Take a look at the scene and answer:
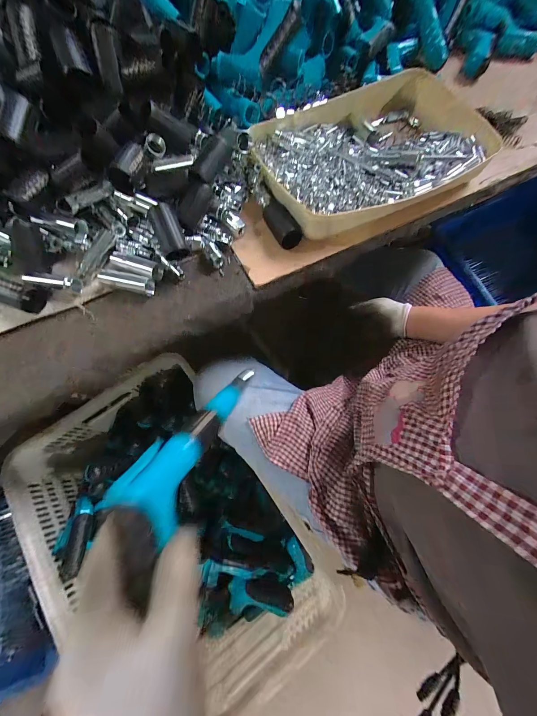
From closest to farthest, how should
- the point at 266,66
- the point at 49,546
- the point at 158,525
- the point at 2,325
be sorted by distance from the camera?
the point at 158,525
the point at 2,325
the point at 266,66
the point at 49,546

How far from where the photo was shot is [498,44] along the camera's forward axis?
0.509m

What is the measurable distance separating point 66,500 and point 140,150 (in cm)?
71.7

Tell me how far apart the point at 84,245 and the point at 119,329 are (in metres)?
0.149

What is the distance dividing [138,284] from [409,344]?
0.467 meters

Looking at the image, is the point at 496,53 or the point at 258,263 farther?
the point at 496,53

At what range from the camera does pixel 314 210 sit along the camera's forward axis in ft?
1.125

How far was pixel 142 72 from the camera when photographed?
34.1cm

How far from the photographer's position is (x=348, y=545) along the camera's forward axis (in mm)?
341

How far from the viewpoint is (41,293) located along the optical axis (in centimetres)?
35.2

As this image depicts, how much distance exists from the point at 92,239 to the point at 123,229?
0.177 feet

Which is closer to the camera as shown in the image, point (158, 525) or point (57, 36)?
point (158, 525)

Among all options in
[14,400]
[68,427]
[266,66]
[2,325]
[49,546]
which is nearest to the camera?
[14,400]

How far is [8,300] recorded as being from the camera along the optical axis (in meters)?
0.337

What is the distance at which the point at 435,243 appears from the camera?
65.7 centimetres

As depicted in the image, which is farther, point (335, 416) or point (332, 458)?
point (335, 416)

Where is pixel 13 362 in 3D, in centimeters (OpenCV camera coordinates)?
(-31.7, 0.5, 32.9)

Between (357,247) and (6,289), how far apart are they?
0.473 m

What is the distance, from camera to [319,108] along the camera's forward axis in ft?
1.385

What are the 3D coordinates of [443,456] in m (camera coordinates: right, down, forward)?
(0.126, 0.071, 0.189)

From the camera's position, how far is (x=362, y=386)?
0.434 m

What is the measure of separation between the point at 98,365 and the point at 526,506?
403 mm

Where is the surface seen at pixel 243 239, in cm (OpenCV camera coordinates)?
(-3.7, -17.4, 38.9)
